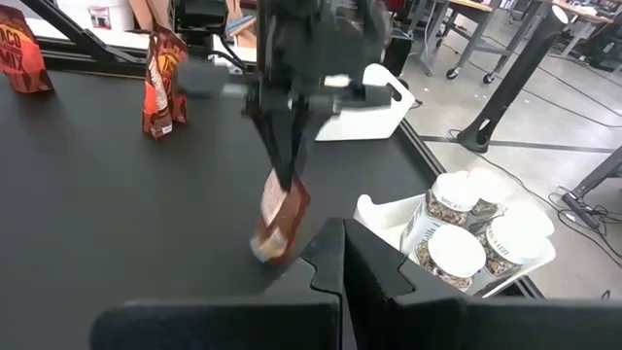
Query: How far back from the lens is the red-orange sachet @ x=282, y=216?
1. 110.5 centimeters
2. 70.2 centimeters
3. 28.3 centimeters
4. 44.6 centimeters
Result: 3
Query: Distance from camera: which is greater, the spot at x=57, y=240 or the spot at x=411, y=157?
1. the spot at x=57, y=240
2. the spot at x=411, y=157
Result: 2
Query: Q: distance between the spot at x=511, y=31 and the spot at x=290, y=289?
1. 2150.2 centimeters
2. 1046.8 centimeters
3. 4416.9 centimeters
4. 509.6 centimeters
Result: 4
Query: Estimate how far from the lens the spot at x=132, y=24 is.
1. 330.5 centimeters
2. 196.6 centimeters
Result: 2
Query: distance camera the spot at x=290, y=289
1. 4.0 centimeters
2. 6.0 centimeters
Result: 2
